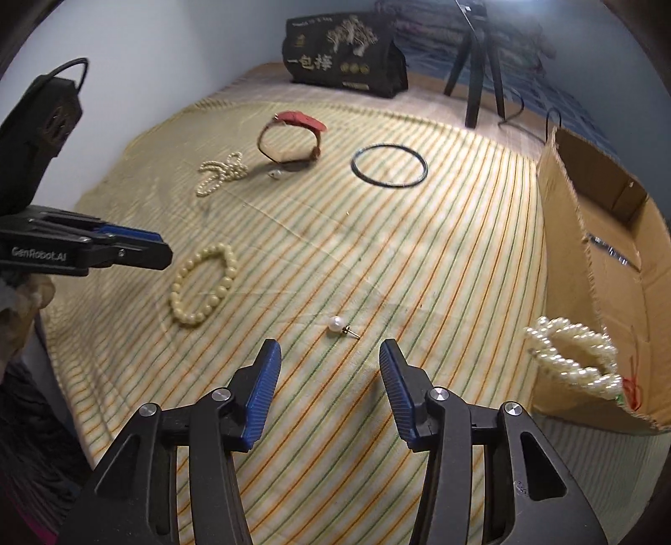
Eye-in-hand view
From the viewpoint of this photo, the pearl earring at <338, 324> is 14.1 cm away.
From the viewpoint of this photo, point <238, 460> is 10.9 cm away.
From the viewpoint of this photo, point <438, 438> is 5.7 cm away.
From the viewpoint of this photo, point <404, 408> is 7.4 cm away.
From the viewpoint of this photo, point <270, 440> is 11.5 cm away.
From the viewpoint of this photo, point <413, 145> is 23.0 cm away.
